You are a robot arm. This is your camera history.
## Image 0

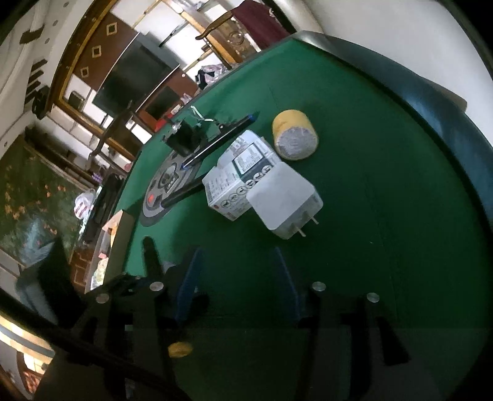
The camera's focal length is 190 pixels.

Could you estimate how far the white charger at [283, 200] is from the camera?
The image puts the white charger at [283, 200] at a depth of 13.3 cm.
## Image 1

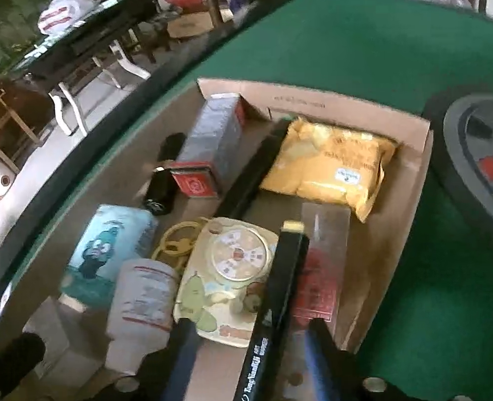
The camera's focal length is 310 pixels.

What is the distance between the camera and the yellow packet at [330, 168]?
In camera coordinates, the yellow packet at [330, 168] has a depth of 17.2 cm.
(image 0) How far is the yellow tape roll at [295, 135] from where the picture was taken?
The yellow tape roll at [295, 135] lies at roughly 14.9 cm from the camera.
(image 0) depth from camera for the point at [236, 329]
The distance between the lens and the point at [236, 329] is 12.8 cm.
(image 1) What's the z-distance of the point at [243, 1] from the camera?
The z-distance from the camera to the point at [243, 1] is 181.3 cm.
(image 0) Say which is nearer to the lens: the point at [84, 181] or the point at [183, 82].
Comparing the point at [84, 181] with the point at [183, 82], the nearer to the camera is the point at [183, 82].
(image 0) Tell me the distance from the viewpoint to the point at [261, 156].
The camera sees the point at [261, 156] at a depth of 15.6 cm.
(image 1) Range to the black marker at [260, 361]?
From where the picture was taken, the black marker at [260, 361] is about 11.6 cm away.
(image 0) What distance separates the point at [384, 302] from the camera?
The distance between the lens and the point at [384, 302] is 7.6 cm.
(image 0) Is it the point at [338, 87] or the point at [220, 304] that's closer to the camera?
Of the point at [338, 87] and the point at [220, 304], the one in front from the camera's view is the point at [220, 304].
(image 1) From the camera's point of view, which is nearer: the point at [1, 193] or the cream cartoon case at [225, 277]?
Comparing the point at [1, 193] with the cream cartoon case at [225, 277], the nearer to the camera is the cream cartoon case at [225, 277].
